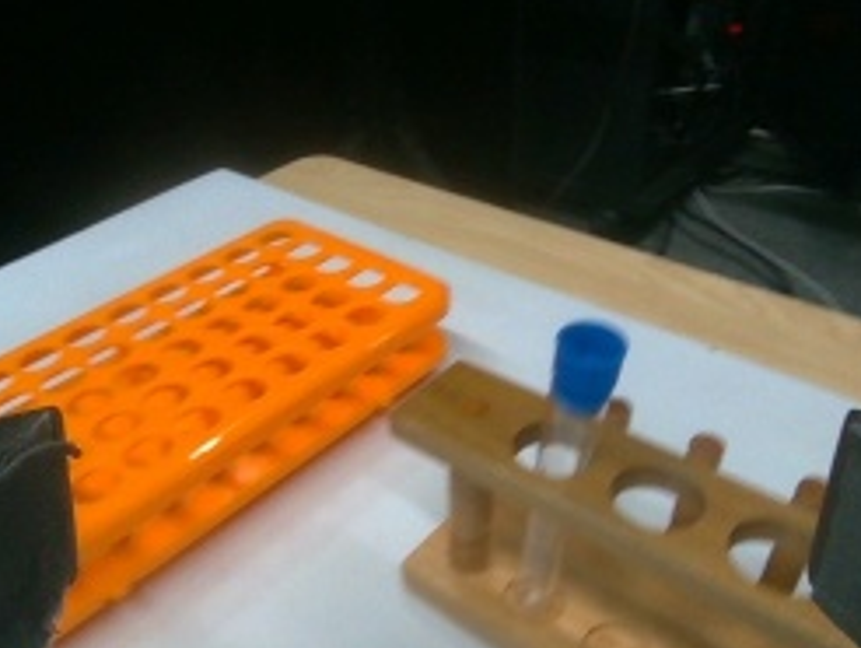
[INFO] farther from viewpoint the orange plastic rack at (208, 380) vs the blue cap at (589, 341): the orange plastic rack
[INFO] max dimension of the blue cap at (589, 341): 2 cm
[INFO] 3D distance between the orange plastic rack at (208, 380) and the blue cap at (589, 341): 18 cm
